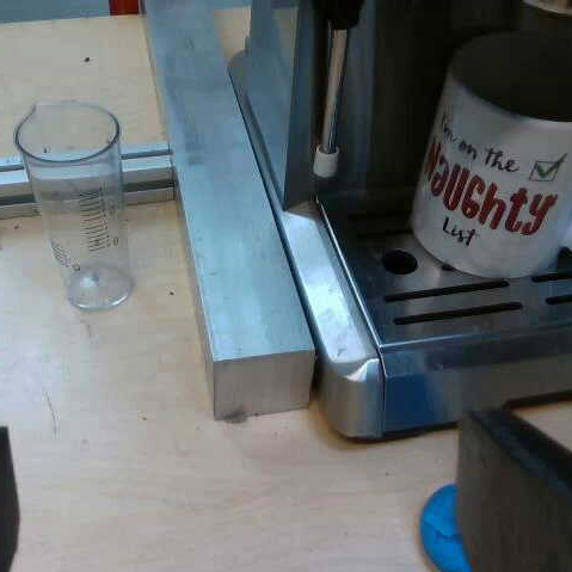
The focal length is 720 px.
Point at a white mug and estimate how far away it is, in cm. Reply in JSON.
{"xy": [508, 179], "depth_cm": 33.1}
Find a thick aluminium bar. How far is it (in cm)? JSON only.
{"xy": [226, 227], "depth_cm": 41.2}
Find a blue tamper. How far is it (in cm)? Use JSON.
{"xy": [447, 530], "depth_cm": 32.7}
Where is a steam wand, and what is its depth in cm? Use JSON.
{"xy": [331, 102], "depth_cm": 36.6}
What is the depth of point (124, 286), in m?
0.438
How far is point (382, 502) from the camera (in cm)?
35.3
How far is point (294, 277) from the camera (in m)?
0.391
